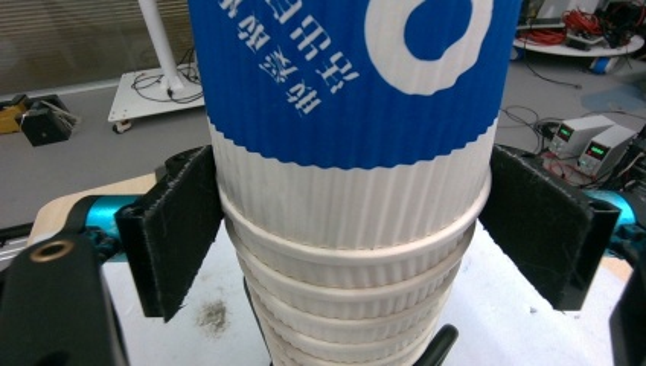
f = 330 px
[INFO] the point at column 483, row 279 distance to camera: 30cm.
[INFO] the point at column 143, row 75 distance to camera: 208cm.
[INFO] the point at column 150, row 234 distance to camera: 7cm.
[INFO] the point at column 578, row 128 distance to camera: 144cm.
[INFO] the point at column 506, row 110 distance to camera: 199cm.
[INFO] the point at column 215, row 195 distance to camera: 10cm.
